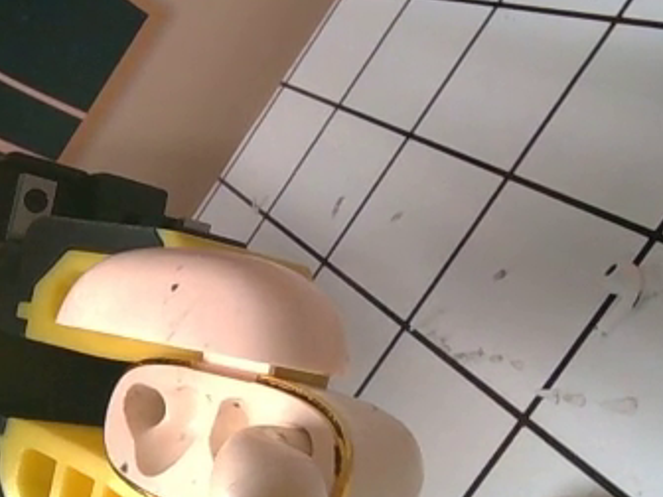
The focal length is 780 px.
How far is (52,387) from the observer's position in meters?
0.17

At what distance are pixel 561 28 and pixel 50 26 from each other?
424 millimetres

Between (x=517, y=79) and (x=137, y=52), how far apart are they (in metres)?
0.37

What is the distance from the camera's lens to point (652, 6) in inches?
16.63

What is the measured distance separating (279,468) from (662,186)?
31.7cm

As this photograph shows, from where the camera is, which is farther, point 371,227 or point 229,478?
point 371,227

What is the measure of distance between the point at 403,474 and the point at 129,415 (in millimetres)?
47

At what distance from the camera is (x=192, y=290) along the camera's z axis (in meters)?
0.10

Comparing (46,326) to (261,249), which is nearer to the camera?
(46,326)

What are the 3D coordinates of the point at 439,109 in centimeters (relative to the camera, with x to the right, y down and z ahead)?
(6.8, -8.9, 51.2)

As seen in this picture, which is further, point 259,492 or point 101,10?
point 101,10

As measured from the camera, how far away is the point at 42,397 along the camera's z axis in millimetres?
164

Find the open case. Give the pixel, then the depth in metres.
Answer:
(204, 379), 0.120 metres

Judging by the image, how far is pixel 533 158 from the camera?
0.43 meters

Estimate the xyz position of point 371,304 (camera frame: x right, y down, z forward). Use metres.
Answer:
(0.023, 0.034, 0.472)

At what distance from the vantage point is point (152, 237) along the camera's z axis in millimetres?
141

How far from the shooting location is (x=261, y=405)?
112 mm

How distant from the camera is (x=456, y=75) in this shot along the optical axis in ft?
1.69
